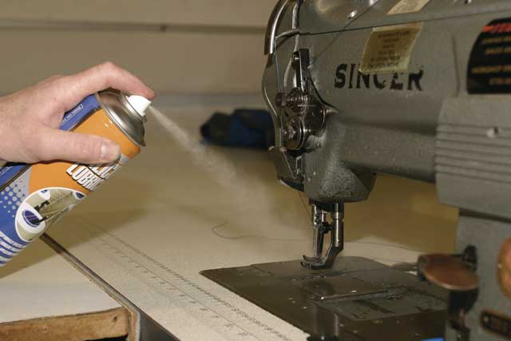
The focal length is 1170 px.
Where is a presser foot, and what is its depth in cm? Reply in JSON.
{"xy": [322, 259], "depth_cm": 108.3}
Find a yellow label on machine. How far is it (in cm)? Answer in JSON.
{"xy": [390, 49], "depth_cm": 92.3}
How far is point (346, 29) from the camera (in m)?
0.991
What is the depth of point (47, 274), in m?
1.112
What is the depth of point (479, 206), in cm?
82.6
